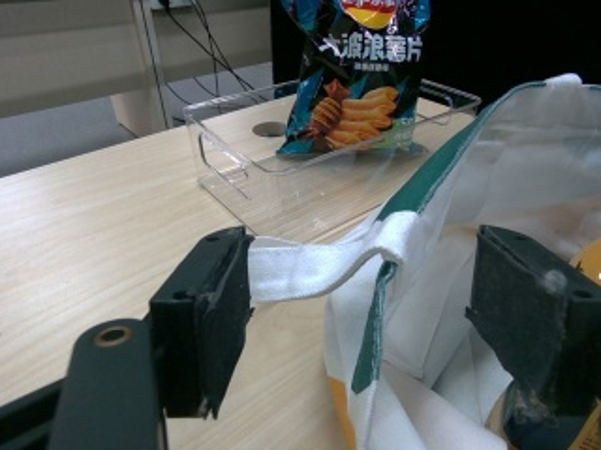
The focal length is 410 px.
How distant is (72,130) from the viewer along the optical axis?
2091mm

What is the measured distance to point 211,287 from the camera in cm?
7.8

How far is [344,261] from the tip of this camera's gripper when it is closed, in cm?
2.0

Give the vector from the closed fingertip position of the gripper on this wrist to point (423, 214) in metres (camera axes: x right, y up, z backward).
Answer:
(0.027, 0.010, -0.036)

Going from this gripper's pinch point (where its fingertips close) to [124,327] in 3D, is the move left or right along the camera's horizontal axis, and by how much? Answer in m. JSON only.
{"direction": "left", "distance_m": 0.047}

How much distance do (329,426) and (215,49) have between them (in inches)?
66.13

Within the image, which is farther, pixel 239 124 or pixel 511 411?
pixel 239 124

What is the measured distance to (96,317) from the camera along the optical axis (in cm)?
28.1

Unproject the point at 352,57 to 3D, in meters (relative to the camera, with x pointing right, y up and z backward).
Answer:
(0.047, 0.153, -0.367)

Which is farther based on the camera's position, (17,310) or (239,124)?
(239,124)

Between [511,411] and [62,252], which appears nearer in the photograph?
[511,411]

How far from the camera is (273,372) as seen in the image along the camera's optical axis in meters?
0.245

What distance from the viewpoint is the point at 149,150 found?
0.481 meters

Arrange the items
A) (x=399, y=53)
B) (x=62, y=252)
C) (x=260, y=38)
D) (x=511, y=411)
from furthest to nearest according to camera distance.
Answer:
1. (x=260, y=38)
2. (x=399, y=53)
3. (x=62, y=252)
4. (x=511, y=411)

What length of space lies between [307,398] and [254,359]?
4.2 centimetres

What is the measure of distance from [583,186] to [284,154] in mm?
279

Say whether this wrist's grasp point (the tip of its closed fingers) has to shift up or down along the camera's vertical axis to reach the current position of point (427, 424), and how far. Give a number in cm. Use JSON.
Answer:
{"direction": "down", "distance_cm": 8.5}

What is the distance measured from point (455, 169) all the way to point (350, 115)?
24.1cm

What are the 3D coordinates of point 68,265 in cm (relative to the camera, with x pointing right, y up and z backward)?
(-17.8, -3.1, -32.4)

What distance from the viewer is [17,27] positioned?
4.225 ft

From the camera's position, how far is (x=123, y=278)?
0.310 m

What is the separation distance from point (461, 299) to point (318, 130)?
0.220 m

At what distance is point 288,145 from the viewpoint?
16.93 inches

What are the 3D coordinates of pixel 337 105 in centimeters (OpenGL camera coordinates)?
(3.6, 11.5, -38.9)

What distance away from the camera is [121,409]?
5.3 cm

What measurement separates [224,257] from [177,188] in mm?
346

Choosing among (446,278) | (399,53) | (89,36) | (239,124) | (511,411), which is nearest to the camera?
(511,411)
